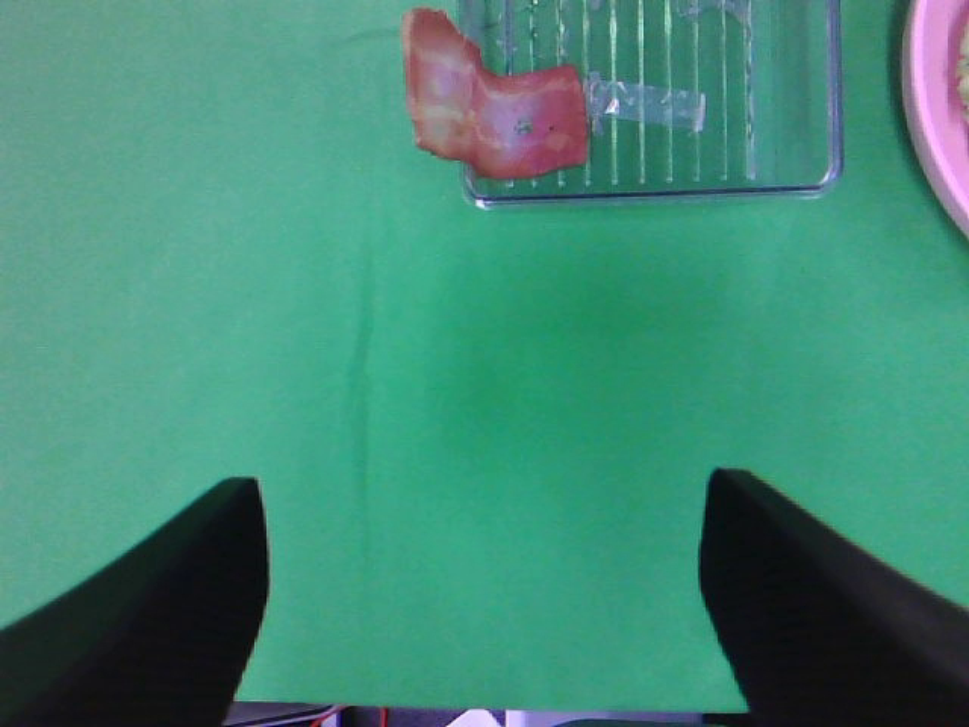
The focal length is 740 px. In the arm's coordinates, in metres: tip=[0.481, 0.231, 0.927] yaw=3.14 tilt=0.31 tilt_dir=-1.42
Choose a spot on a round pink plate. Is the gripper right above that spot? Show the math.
Round pink plate: at (944, 152)
Going straight down, the gripper lands at: (493, 378)
Error right in the image ≈ 0.166 m
Error up in the image ≈ 0.091 m
Image right, in the arm's axes = (cos(yaw), sin(yaw)) = (cos(3.14), sin(3.14)) = (-1.000, 0.002)
Image up, in the arm's axes = (-sin(yaw), cos(yaw)) = (-0.002, -1.000)
Move = error right × image right + error up × image up = 0.166 × (-1.000, 0.002) + 0.091 × (-0.002, -1.000) = (-0.166, -0.091) m
New position = tip + move = (0.481, 0.231) + (-0.166, -0.091) = (0.315, 0.140) m
Length of the move = √((-0.166)² + (-0.091)²) = 0.189 m
Lined up (within 0.02 m)? 0.189 ≥ 0.02, so no
